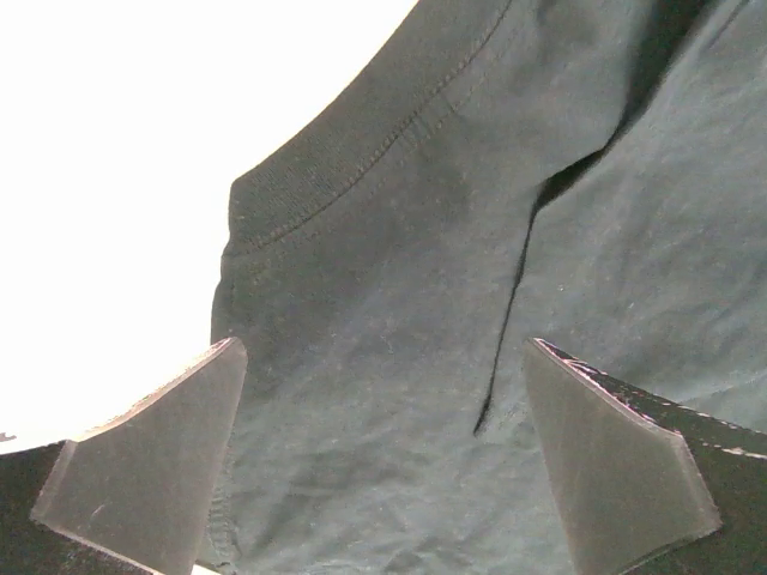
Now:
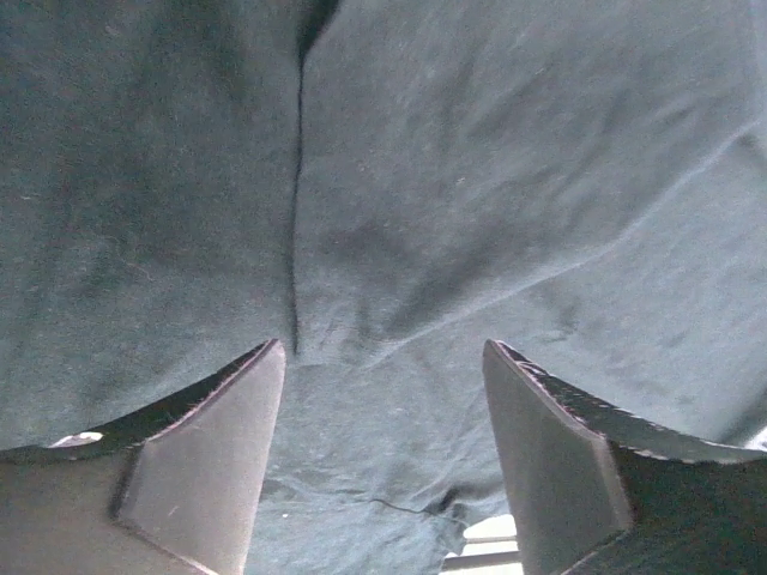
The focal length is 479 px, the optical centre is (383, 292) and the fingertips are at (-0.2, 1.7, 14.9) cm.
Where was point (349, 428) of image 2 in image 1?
[491, 518]
